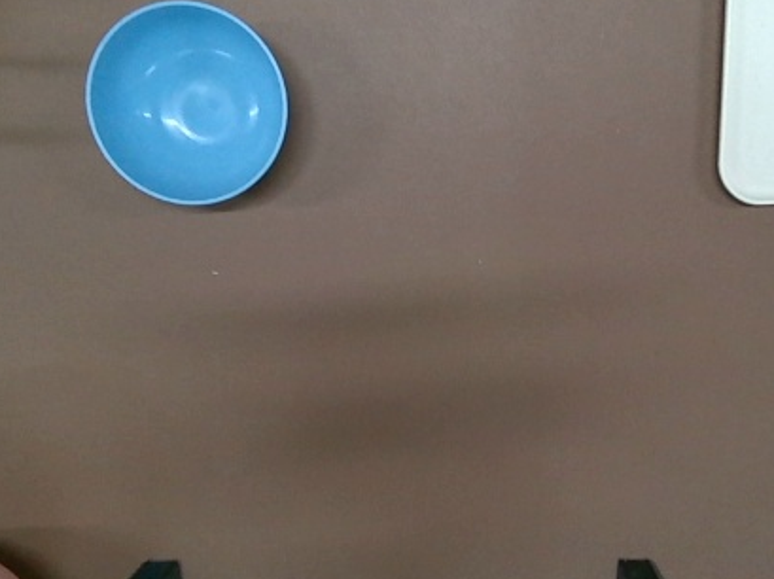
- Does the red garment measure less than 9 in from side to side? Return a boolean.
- not in frame
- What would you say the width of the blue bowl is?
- 5.2 in
